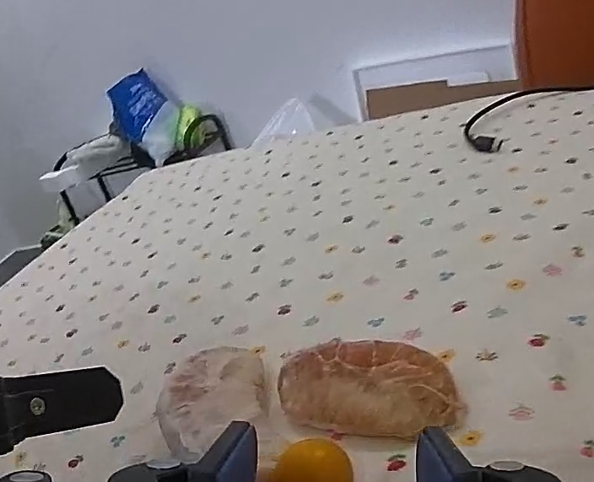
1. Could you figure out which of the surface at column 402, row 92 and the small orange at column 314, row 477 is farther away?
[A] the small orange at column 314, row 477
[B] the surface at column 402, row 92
[B]
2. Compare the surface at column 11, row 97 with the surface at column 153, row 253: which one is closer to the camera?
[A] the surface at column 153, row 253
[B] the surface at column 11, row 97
[A]
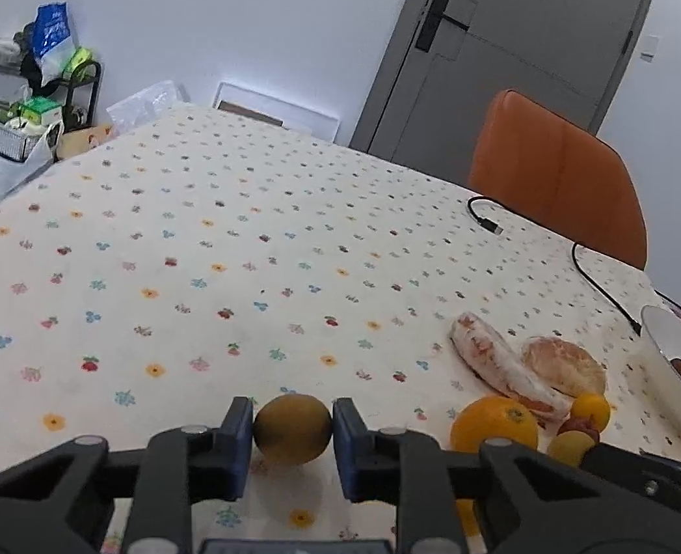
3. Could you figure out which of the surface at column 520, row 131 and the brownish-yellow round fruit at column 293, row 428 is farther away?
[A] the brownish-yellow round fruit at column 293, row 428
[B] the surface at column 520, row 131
[B]
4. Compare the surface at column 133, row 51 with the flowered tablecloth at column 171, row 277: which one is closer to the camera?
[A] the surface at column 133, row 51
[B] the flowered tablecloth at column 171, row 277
[B]
